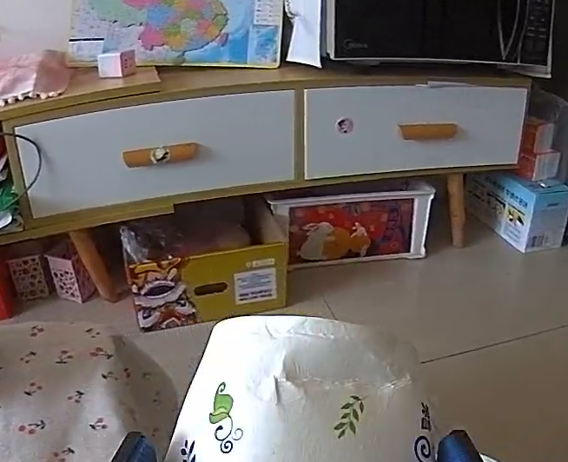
Query: Is the spot at (x=147, y=396) further away from the camera than the spot at (x=386, y=392)?
Result: yep
Query: What depth does the camera see the spot at (x=234, y=14) at in mm?
Result: It's roughly 974 mm from the lens.
Query: Answer this for the image: the spot at (x=414, y=339) closer to the camera than the spot at (x=452, y=445)?
Result: nope
Query: Which lies at the greater depth: the spot at (x=80, y=48) or the spot at (x=91, y=368)?
Result: The spot at (x=80, y=48) is the more distant one.
